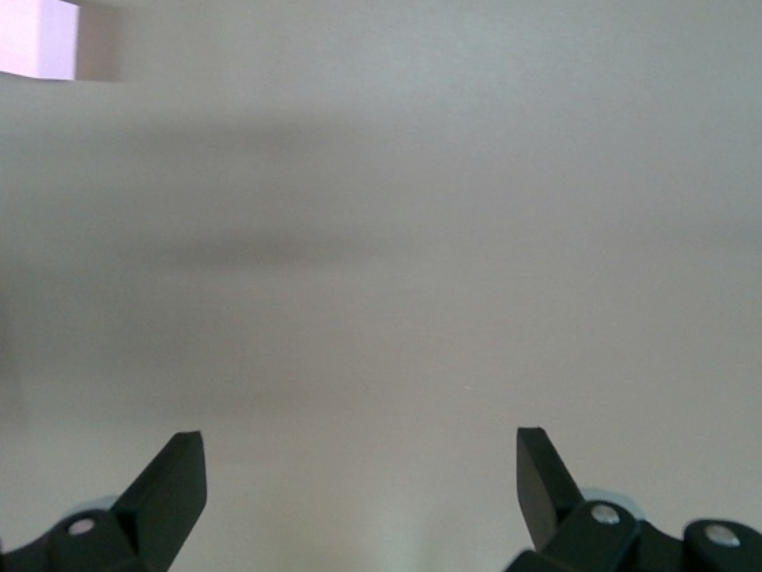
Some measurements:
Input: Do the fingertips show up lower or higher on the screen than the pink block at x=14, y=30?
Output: In the picture, the fingertips appear lower than the pink block at x=14, y=30.
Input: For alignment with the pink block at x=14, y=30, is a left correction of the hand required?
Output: Yes
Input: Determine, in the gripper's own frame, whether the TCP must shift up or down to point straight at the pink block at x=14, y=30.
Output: The gripper should go up.
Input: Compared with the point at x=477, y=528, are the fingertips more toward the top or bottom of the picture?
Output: The fingertips are closer to the top edge than the point at x=477, y=528.
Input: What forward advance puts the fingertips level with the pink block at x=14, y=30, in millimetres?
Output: Looks like 257 mm.
